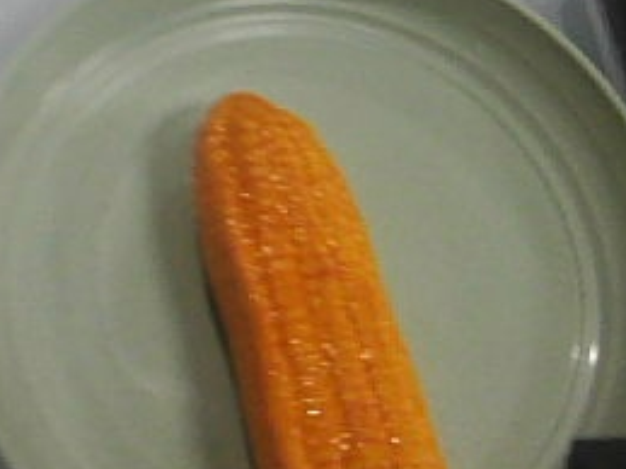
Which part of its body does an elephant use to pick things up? An elephant uses its trunk to pick things up.
Which is the more faraway one, the spot at pixel (622, 30) or the spot at pixel (138, 371)? The spot at pixel (622, 30).
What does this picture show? An orange ear of corn lies on a round, pale green plate, seen from above.
Distance of the corn @ (322, 346) relative to the green plate @ (59, 93)? Roughly 103mm.
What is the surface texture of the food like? It is bumpy and shiny, with kernels lined up in long rows.
